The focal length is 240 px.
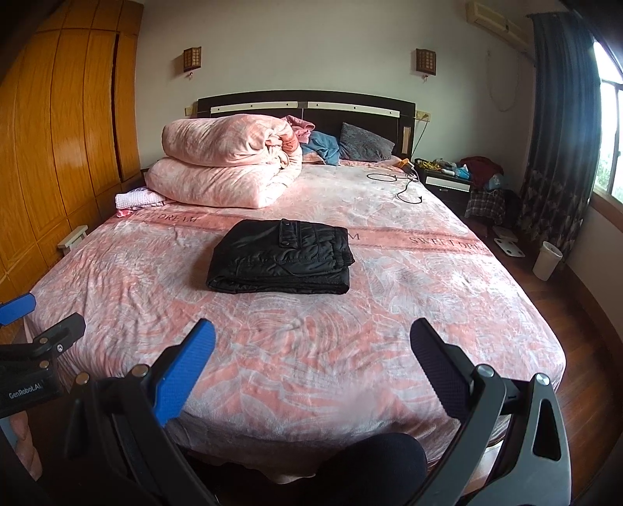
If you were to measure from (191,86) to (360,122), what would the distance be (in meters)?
1.665

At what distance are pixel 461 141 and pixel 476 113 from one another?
382 mm

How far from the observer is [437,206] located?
3.618 ft

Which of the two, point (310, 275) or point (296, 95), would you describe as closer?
point (310, 275)

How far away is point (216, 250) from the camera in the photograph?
554 millimetres

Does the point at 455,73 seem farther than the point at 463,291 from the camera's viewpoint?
Yes

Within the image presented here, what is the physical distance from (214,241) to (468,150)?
2.475 meters

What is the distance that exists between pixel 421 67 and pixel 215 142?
1.974 m

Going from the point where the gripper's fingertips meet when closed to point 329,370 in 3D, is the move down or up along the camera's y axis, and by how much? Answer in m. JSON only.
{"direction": "down", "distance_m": 0.159}

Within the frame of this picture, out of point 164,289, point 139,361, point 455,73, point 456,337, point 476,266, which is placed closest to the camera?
point 139,361

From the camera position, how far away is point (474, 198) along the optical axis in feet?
6.132

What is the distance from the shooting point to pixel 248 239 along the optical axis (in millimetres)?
568

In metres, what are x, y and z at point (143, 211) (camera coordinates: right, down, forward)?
(-0.783, -0.199, 0.889)

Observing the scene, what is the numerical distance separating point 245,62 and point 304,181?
1.489 metres

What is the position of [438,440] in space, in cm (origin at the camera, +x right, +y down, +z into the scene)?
(23.1, 34.3, 29.3)

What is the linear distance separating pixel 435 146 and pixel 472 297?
1979 mm

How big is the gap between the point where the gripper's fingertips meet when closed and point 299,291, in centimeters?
40.5

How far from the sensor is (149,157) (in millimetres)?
2041

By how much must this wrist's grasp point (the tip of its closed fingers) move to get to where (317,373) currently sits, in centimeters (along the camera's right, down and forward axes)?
(0.6, 16.1, 23.2)

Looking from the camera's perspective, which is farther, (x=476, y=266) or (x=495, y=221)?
(x=495, y=221)

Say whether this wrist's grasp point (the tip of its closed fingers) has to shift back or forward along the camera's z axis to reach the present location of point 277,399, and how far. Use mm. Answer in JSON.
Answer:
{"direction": "forward", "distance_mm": 184}

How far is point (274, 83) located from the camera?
1.690m

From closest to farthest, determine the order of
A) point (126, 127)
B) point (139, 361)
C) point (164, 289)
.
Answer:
point (139, 361), point (164, 289), point (126, 127)

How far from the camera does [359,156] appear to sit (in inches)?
66.13

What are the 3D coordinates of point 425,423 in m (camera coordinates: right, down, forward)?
(0.185, 0.281, 0.291)

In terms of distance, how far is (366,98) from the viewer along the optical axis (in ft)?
5.672

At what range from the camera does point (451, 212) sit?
105.5 cm
